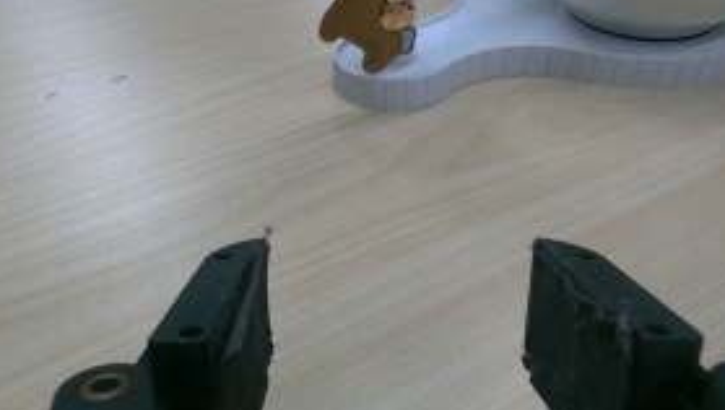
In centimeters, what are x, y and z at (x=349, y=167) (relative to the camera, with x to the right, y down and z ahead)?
(-0.5, -1.5, 23.7)

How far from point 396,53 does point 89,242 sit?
150mm

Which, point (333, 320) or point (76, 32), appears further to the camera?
point (76, 32)

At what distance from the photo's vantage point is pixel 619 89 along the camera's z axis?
28.8cm

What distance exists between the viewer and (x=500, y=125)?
25.8 cm

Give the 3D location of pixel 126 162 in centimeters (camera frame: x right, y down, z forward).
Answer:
(-9.9, -1.8, 23.5)

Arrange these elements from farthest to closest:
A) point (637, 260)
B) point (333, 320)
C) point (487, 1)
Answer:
1. point (487, 1)
2. point (637, 260)
3. point (333, 320)

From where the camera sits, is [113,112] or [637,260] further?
[113,112]

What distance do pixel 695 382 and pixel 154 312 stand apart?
14.9cm

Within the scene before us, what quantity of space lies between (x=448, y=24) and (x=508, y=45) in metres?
0.04

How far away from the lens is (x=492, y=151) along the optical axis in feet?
0.80

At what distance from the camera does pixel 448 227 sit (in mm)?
210

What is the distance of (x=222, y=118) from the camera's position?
26.3 centimetres

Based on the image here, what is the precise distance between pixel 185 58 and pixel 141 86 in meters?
0.04

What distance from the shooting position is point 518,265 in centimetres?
19.5

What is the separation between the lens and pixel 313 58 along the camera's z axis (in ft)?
1.03

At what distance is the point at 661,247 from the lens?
205 millimetres
